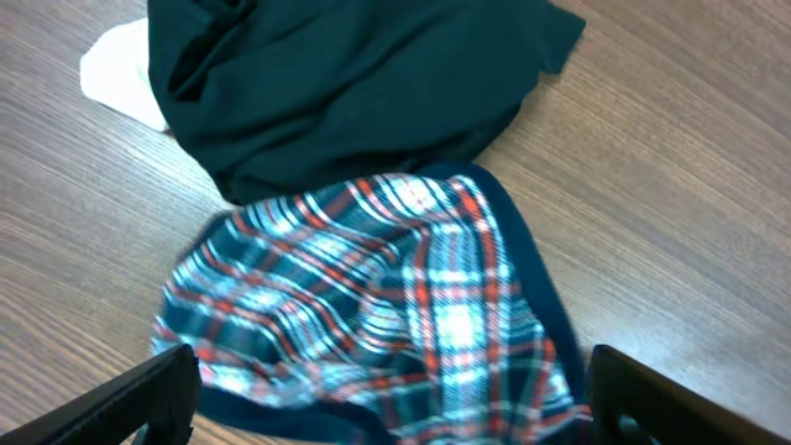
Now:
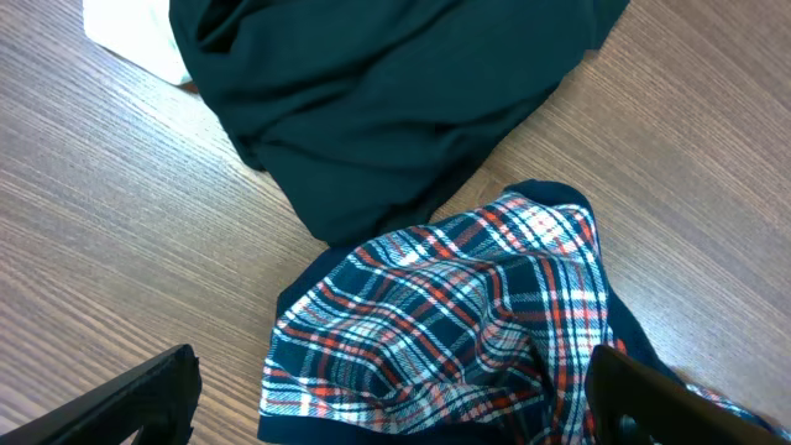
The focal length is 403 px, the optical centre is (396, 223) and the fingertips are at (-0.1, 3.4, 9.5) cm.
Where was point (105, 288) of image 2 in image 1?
[98, 321]
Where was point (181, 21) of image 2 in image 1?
[156, 75]
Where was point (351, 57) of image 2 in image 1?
[310, 96]
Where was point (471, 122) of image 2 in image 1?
[425, 149]
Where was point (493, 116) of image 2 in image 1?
[450, 143]
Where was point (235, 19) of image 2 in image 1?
[203, 70]
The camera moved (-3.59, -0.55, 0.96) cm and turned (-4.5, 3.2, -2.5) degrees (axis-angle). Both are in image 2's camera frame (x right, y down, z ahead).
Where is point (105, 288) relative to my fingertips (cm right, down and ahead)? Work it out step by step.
Same point in image 1: (98, 321)
Lens distortion: small
With the camera's turn undone = (98, 321) rotated by (4.5, -3.2, 2.5) degrees = (63, 278)
Parallax in x = 63 - 105 = -42 px
Pixels from centre = 63 - 396 = -333 px
Depth = (focal length × move right - pixels from centre × move ahead) / parallax = (403 × (-3.59) - (-333) × 0.96) / (-42) = (-1446.77 - (-319.68)) / (-42) = -1127.09 / (-42) = 26.8 cm
Right of the camera ≈ -19.6 cm
Down from the camera ≈ 4.4 cm
Offset = (right, down, depth) - fingertips = (-19.6, 4.4, 26.8) - (-0.1, 3.4, 9.5) = (-19.5, 1.0, 17.3) cm
Would the fingertips close on that exact spot? no
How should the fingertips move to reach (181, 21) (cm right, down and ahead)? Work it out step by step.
Same point in image 1: (156, 75)
Lens distortion: small
With the camera's turn undone = (156, 75) rotated by (4.5, -3.2, 2.5) degrees = (123, 20)
Parallax in x = 123 - 181 = -58 px
Pixels from centre = 123 - 396 = -273 px
Depth = (focal length × move right - pixels from centre × move ahead) / parallax = (403 × (-3.59) - (-273) × 0.96) / (-58) = (-1446.77 - (-262.08)) / (-58) = -1184.69 / (-58) = 20.4 cm
Right of the camera ≈ -11.0 cm
Down from the camera ≈ -10.3 cm
Offset = (right, down, depth) - fingertips = (-11.0, -10.3, 20.4) - (-0.1, 3.4, 9.5) = (-10.9, -13.7, 10.9) cm
Would the fingertips close on that exact spot? no
